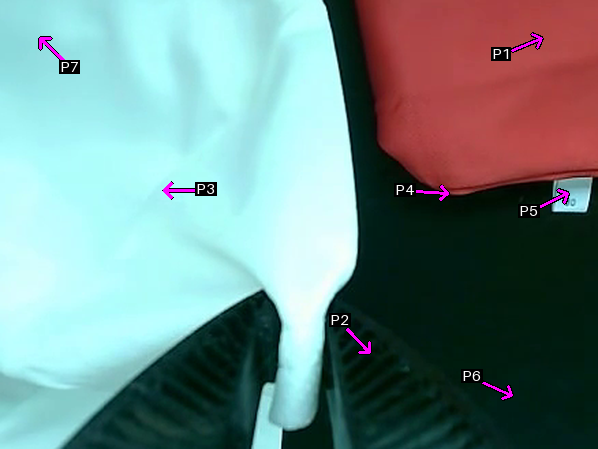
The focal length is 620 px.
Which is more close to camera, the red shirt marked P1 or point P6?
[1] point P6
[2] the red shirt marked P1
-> 2
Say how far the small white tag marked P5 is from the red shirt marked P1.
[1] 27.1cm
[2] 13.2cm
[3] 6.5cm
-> 3
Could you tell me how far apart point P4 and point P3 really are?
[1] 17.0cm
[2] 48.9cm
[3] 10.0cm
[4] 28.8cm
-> 3
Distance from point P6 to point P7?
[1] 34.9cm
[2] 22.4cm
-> 2
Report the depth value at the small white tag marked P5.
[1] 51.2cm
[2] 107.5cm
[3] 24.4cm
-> 3
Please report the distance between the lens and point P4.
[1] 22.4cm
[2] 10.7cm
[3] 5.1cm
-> 1
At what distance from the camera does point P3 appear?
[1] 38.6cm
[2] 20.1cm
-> 2
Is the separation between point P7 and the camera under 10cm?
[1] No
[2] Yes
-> 1
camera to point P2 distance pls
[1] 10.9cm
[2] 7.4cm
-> 1
